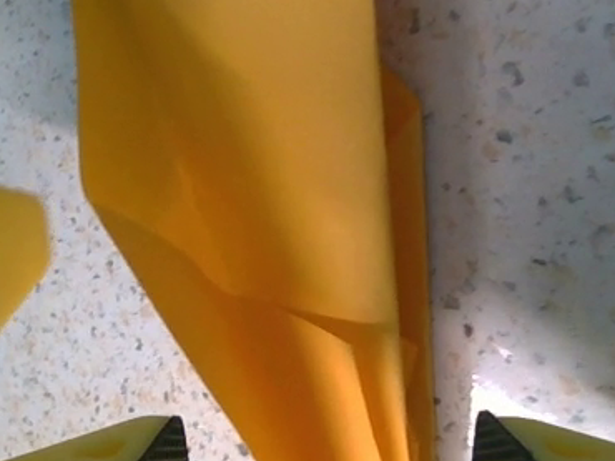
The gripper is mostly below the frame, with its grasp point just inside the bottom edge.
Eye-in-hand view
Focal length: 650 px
Operator: What left/right and up/down correction puts the paper located at (x=255, y=133) dead ahead of the jaws? Round it.
Robot: It needs 2 centimeters left and 2 centimeters up.
Operator: Project the fingertip-to-paper located at (x=255, y=133) vector onto the approach axis: how long is it? Round it.
Robot: 7 centimeters from the fingertips.
